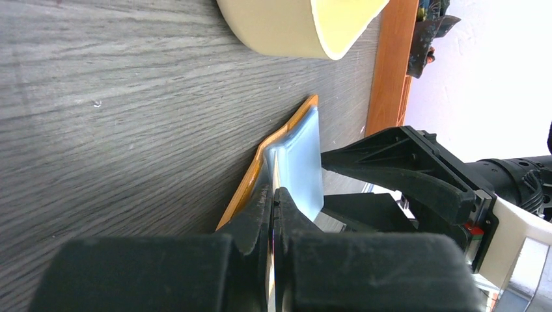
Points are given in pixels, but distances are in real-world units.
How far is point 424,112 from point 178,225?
28.27 inches

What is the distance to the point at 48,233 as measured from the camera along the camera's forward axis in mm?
72

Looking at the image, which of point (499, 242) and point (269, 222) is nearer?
point (269, 222)

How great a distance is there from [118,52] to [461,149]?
2.554 feet

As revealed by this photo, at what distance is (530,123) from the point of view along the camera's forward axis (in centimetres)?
59.8

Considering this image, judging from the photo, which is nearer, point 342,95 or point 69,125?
point 69,125

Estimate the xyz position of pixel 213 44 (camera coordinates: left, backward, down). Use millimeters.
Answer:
(25, -114, -46)

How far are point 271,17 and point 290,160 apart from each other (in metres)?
0.095

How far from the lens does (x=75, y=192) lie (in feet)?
0.250

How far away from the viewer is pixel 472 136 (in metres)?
0.658

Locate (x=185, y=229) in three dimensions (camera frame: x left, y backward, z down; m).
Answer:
(0.038, -0.119, 0.031)

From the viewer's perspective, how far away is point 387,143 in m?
0.240

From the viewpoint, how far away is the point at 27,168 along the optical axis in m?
0.066

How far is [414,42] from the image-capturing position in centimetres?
42.7

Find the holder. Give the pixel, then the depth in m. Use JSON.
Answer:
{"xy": [250, 179], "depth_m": 0.147}

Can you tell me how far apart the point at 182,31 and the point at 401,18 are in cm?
42.4

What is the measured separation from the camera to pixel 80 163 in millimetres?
76

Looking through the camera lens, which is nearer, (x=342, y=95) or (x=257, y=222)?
(x=257, y=222)
